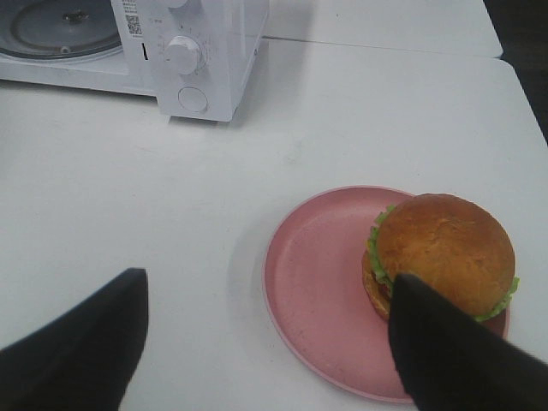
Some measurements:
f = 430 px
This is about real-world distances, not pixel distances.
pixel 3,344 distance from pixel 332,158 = 37.3 cm
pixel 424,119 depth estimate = 56.7 cm
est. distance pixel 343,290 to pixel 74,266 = 25.5 cm
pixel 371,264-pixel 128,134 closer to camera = pixel 371,264
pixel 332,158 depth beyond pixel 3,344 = 15.3 cm
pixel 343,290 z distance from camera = 39.2 cm
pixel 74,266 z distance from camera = 41.0 cm
